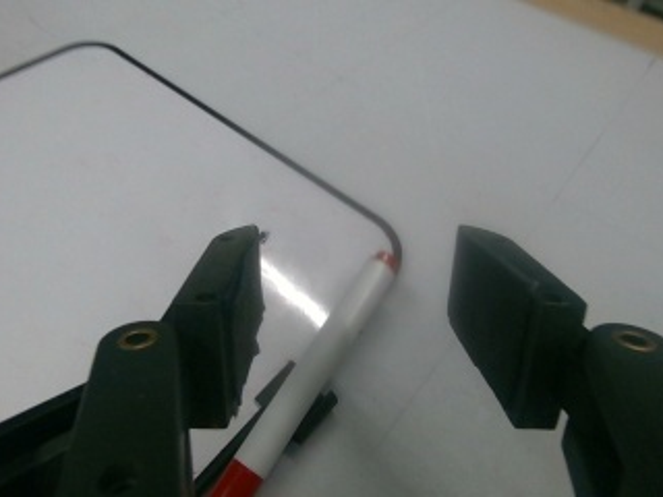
Input: How far off is the spot near [328, 353] from whoever took this picture in inches?
Output: 5.6 inches
Input: distance from camera to the spot at [104, 36] in inches?
Output: 9.4 inches
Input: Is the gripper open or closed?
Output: It is open.
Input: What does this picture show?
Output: A dark two-fingered gripper is over a pale surface, with a white and red pen-like object lying across the edge of a shiny white panel with a dark rim.
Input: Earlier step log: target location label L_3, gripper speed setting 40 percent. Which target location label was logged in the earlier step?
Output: The logged target location label was L_3.
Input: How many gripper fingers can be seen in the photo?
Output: Two gripper fingers can be seen.
Input: So how far away from us is the spot at [199, 123] in this picture in inches?
Output: 7.8 inches
